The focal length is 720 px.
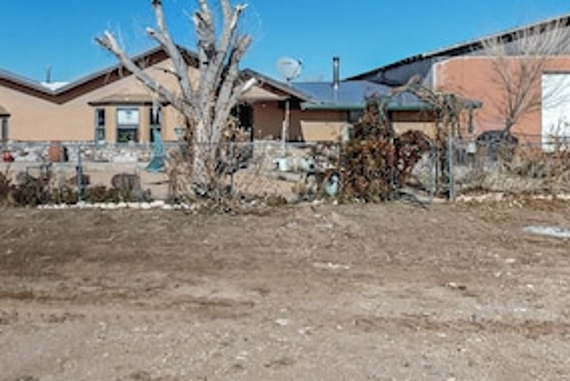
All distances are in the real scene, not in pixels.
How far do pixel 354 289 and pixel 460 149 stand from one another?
9.18m

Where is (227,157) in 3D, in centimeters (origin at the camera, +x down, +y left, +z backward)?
(-64, 110, -1373)

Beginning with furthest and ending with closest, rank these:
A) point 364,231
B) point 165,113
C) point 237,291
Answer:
point 165,113, point 364,231, point 237,291

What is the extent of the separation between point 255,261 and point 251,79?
315 inches

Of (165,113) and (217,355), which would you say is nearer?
(217,355)

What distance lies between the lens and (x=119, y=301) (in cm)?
686

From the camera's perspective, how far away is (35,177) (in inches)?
582

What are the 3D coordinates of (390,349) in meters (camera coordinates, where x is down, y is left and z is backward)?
(1.18, -0.78, -5.57)

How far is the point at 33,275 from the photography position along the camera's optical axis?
7960 millimetres

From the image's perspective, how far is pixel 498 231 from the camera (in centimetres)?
1139

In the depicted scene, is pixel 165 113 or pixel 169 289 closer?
pixel 169 289

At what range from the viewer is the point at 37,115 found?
1092 inches

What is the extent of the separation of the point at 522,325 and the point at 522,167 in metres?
10.1

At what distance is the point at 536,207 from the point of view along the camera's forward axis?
14.0 meters

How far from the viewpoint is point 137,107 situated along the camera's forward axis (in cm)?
2793

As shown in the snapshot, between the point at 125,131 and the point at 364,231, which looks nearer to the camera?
the point at 364,231

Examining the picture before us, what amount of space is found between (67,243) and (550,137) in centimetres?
1110

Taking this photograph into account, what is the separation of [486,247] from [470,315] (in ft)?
11.8

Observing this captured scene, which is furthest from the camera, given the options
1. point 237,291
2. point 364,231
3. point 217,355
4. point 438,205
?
point 438,205

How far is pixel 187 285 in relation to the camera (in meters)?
7.57

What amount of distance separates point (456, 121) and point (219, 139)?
5.10 metres

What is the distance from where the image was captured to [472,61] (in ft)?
106

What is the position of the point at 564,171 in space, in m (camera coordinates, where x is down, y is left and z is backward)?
(-0.43, -5.78, -15.34)
